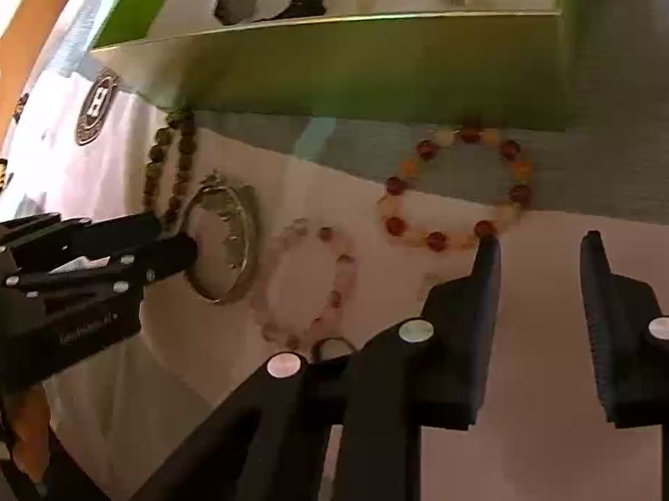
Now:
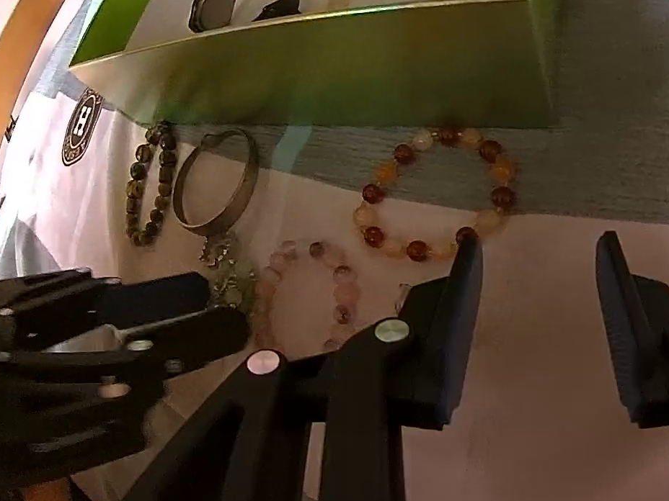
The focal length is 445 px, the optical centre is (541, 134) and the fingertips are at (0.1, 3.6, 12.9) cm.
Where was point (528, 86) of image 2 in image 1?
[549, 92]
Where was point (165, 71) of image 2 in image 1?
[188, 59]
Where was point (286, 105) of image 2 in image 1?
[310, 98]
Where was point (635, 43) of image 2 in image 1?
[648, 54]
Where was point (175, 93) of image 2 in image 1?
[197, 81]
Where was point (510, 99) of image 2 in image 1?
[530, 103]
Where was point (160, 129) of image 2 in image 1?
[181, 115]
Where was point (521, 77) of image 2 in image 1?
[543, 84]
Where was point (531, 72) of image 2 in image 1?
[554, 80]
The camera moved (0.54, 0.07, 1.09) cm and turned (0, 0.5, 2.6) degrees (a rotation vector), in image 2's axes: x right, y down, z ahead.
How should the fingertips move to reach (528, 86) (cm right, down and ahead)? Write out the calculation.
In image 1: (549, 92)
Lens distortion: too large to triangulate
Depth by eye ≈ 14.4 cm
Right of the camera = (x - centre x) × depth / focal length = (528 - 541) × 14.4 / 445 = -0.4 cm
Down from the camera = (y - centre y) × depth / focal length = (86 - 134) × 14.4 / 445 = -1.6 cm
Offset = (right, down, depth) - fingertips = (-0.4, -1.6, 14.4) - (0.1, 3.6, 12.9) = (-0.5, -5.2, 1.5) cm
Between the fingers? no
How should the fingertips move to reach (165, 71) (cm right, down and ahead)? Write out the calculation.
In image 1: (188, 59)
Lens distortion: too large to triangulate
Depth by eye ≈ 14.2 cm
Right of the camera ≈ -16.6 cm
Down from the camera ≈ -2.8 cm
Offset = (right, down, depth) - fingertips = (-16.6, -2.8, 14.2) - (0.1, 3.6, 12.9) = (-16.7, -6.4, 1.3) cm
Between the fingers? no
